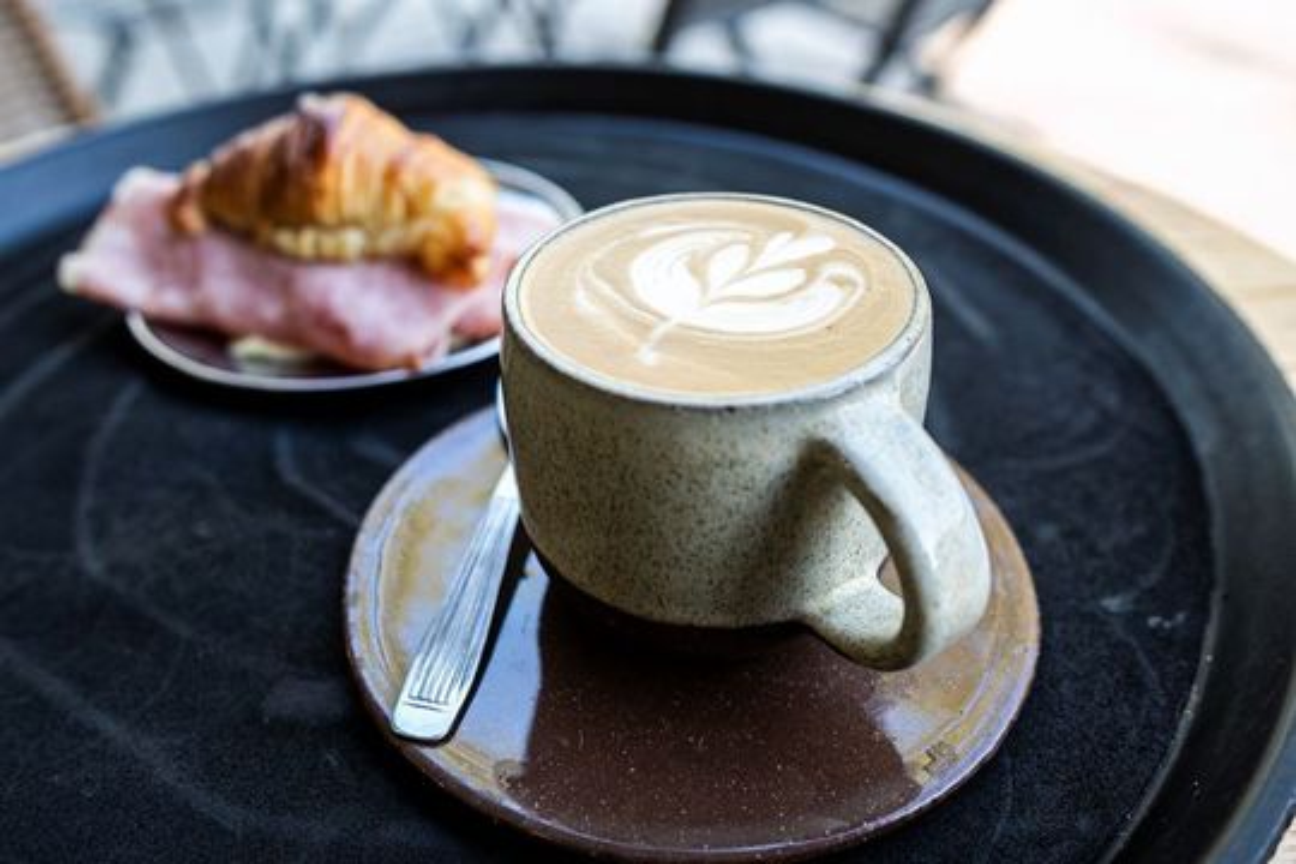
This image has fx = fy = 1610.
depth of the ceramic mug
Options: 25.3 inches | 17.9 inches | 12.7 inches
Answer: 12.7 inches
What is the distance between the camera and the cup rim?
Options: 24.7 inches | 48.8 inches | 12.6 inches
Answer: 12.6 inches
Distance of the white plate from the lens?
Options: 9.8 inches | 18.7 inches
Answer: 18.7 inches
